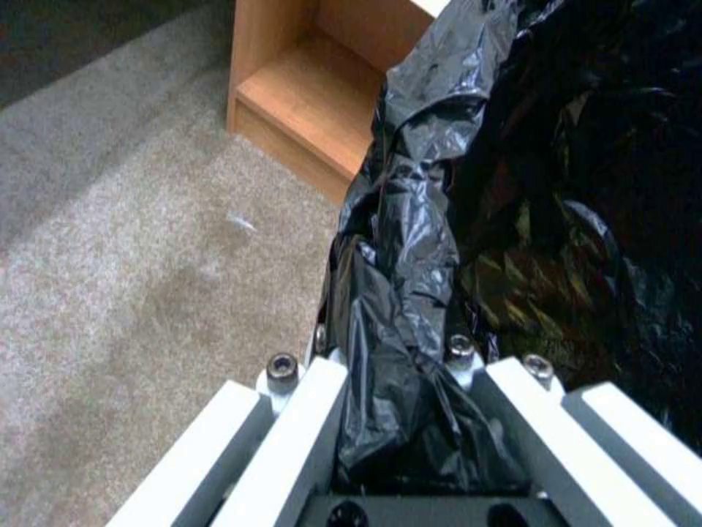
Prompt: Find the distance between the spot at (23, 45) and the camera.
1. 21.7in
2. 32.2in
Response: 1

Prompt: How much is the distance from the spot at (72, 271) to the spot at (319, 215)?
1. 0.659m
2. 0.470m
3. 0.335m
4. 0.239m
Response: 3

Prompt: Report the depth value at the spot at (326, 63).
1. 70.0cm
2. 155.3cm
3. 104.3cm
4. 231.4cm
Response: 1

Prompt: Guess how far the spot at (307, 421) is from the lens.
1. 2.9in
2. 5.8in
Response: 1

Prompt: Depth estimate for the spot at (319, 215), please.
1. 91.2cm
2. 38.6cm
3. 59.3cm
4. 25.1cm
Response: 3

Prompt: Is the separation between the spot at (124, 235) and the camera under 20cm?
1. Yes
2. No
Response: 2

